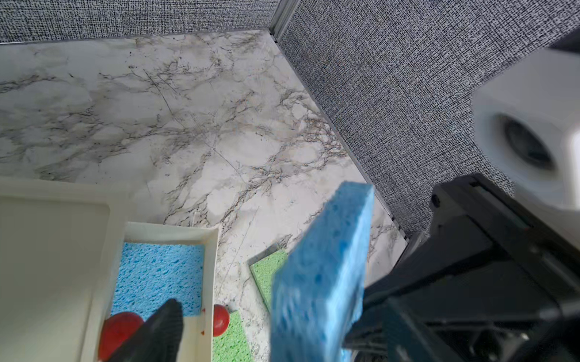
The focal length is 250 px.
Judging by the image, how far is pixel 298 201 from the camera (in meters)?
0.53

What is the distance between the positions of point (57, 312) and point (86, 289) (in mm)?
15

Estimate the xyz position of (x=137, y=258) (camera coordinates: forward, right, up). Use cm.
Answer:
(26.3, -16.8, -7.9)

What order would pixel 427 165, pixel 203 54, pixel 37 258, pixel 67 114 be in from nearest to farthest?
pixel 37 258 < pixel 67 114 < pixel 203 54 < pixel 427 165

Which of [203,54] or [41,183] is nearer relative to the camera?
[41,183]

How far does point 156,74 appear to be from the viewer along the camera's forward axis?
45.6 cm

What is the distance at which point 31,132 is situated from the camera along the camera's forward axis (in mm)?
323

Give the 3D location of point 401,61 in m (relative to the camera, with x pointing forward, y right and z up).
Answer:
(0.579, 0.260, 0.263)

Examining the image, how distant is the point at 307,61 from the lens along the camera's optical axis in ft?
2.39

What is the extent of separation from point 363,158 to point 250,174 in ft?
1.32

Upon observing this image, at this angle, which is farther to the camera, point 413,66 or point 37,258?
point 413,66

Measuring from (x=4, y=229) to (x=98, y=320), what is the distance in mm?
72

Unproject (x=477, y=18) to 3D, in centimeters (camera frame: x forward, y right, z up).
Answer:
(47.0, 35.3, 28.9)

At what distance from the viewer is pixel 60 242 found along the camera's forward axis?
0.14 meters

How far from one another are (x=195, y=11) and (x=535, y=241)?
638 mm

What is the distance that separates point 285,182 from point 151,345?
0.47 metres

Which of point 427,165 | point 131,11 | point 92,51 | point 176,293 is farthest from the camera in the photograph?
point 427,165

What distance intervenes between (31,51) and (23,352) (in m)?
0.44

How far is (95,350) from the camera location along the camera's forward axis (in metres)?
0.14

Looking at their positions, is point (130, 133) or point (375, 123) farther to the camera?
point (375, 123)

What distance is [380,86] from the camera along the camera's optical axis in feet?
2.08

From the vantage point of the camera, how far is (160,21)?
484mm

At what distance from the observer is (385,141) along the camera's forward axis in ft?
2.25
